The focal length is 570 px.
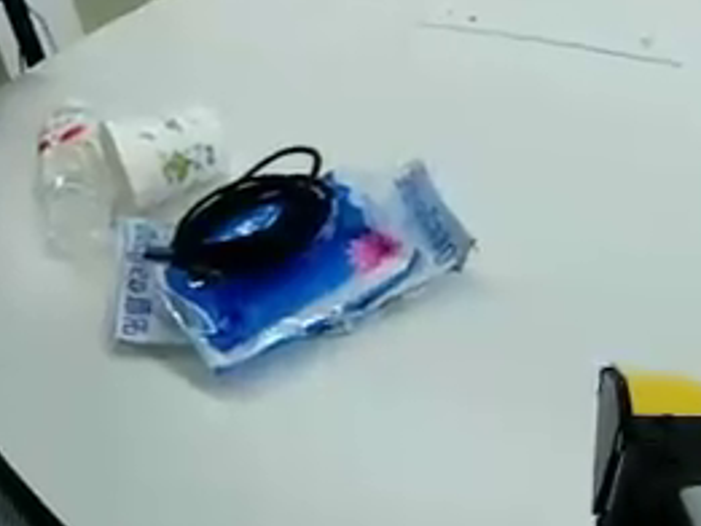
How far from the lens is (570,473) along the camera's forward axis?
23.8 centimetres

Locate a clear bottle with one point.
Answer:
[71, 183]

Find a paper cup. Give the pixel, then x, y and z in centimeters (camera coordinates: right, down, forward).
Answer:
(170, 156), at (-12.3, -7.1, 37.0)

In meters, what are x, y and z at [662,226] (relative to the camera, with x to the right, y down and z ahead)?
(0.206, -0.012, 0.336)

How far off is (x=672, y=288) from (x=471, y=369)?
0.436 ft

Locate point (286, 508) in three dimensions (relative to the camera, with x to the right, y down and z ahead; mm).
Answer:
(-25, 114, 242)

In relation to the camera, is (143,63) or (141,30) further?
(141,30)

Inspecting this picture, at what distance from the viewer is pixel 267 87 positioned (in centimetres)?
52.3

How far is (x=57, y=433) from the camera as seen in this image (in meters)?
0.271

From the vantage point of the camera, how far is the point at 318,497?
0.805ft

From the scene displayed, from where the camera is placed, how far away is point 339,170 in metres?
0.418

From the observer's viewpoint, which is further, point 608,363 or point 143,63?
point 143,63

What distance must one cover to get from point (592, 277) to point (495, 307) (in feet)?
0.208

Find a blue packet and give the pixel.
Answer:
(307, 261)

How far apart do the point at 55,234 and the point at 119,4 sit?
11.260ft

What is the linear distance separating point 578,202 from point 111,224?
333 millimetres

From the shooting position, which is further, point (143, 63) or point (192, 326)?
point (143, 63)

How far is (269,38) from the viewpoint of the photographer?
0.607 metres

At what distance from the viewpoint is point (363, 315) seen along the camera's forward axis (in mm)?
311

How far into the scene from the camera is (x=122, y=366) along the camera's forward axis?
303 mm

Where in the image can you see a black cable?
[248, 218]
